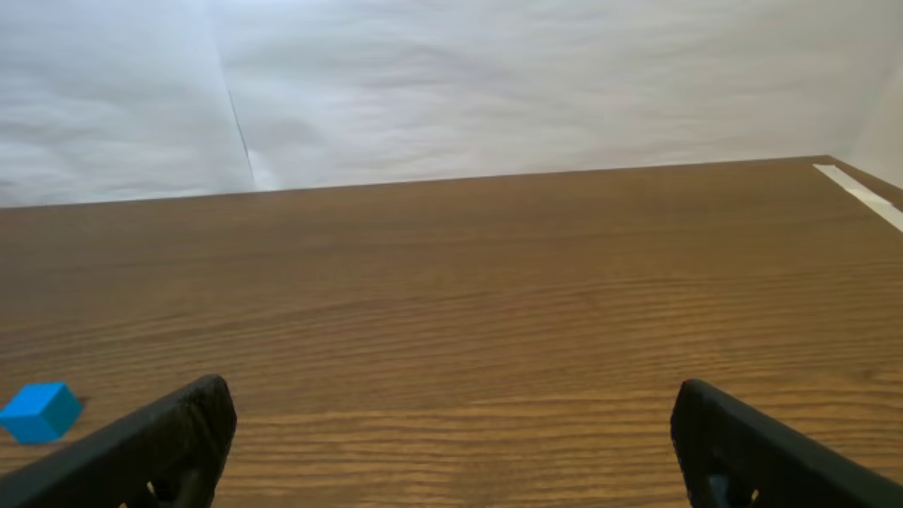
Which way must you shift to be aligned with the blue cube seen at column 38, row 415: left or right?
left
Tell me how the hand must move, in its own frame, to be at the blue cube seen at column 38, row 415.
left: 10.3 inches, then down: 5.9 inches, then forward: 5.1 inches
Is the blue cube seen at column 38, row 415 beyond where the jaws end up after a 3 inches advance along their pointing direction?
yes
